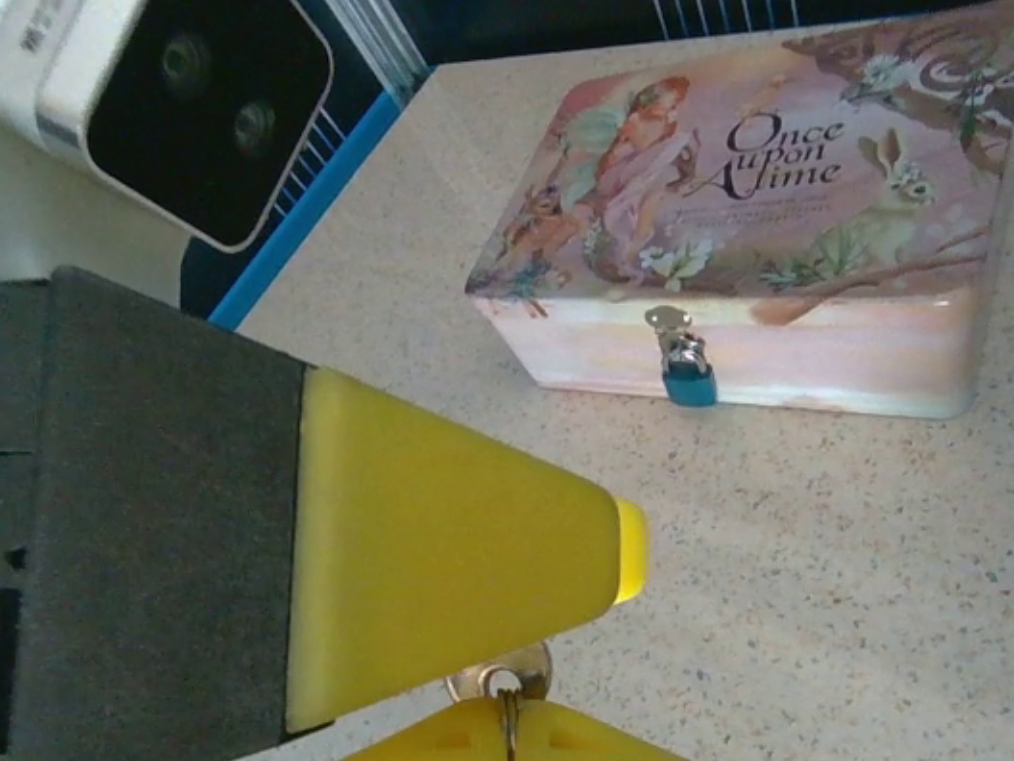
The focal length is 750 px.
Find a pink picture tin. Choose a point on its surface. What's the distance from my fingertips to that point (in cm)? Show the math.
Where the fingertips would meet: pixel (513, 740), depth ≈ 9.3 cm
Pink picture tin: pixel (792, 202), depth ≈ 33.6 cm
Forward = object depth - fingertip depth = 33.6 - 9.3 = 24.3 cm
Right of the fingertips ≈ 12.9 cm
Down from the fingertips ≈ -15.1 cm
Distance = sqrt(forward^2 + right^2 + down^2) = sqrt(24.3^2 + 12.9^2 + (-15.1)^2) = 31.4 cm
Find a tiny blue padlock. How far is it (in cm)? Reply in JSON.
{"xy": [688, 377], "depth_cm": 37.8}
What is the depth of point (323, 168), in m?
0.801
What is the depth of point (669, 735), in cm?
32.7
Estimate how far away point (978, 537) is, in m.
0.310
